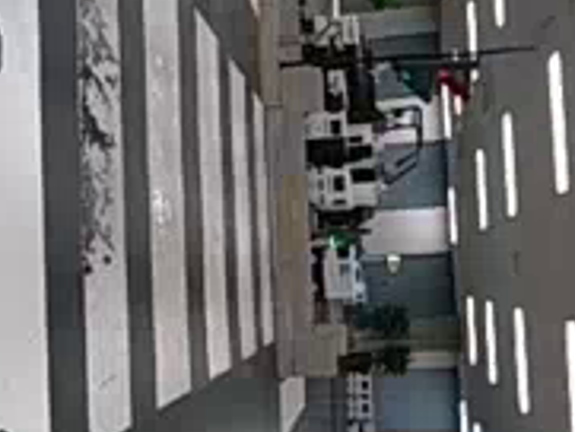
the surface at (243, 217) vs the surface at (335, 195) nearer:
The surface at (243, 217).
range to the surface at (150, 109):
3.26 m.
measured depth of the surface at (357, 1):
13.43 m.
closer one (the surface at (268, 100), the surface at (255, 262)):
The surface at (255, 262).
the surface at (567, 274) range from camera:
6.29 m.
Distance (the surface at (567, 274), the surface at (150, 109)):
4.50 m.
